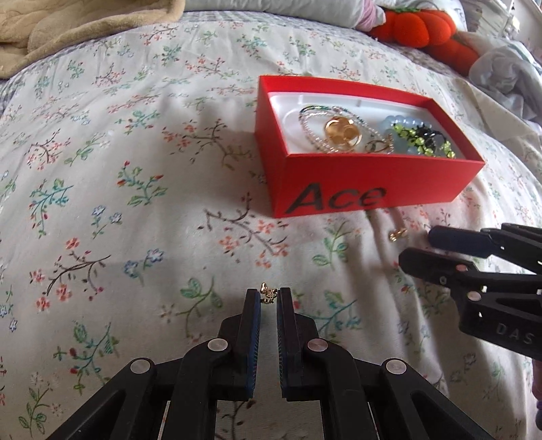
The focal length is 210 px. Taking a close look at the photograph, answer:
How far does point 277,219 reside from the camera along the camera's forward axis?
0.164 meters

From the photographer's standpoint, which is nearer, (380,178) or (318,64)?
(380,178)

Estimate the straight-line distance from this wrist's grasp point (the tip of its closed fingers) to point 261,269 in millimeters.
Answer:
15

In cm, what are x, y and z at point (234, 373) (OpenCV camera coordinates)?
(-1.1, 4.4, 6.6)

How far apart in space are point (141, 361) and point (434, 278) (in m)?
0.151

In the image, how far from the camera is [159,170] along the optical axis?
16.6 centimetres

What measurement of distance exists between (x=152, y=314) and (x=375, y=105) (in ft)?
0.754

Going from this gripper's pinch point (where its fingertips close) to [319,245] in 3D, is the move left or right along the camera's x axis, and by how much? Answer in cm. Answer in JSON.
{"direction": "right", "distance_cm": 3.0}

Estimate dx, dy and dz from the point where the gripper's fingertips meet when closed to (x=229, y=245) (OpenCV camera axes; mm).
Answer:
(-24, -24, 12)

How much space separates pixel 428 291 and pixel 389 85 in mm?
385

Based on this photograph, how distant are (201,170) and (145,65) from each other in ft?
0.928

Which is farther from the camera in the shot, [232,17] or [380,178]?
[232,17]

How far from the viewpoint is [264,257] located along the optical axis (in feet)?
0.472

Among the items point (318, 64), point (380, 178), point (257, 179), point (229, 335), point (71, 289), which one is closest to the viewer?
point (229, 335)

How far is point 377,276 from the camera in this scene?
0.490 feet

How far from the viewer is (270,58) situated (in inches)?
12.47

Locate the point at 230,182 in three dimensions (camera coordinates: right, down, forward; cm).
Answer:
(-2.9, -3.1, 16.9)

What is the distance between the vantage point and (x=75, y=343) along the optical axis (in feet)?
0.299

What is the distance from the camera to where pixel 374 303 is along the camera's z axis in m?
0.138

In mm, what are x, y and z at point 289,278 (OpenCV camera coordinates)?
(10, 29, 140)

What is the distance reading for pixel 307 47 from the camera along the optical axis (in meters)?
0.330

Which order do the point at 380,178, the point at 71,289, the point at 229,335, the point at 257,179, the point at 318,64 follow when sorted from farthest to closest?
the point at 318,64, the point at 257,179, the point at 380,178, the point at 71,289, the point at 229,335

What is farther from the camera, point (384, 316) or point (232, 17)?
point (232, 17)

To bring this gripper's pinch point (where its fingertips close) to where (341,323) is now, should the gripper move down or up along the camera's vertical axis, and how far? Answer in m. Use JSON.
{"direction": "down", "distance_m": 0.019}

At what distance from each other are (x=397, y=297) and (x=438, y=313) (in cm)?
3.7

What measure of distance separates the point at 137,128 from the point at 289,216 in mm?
157

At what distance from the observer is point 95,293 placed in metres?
0.109
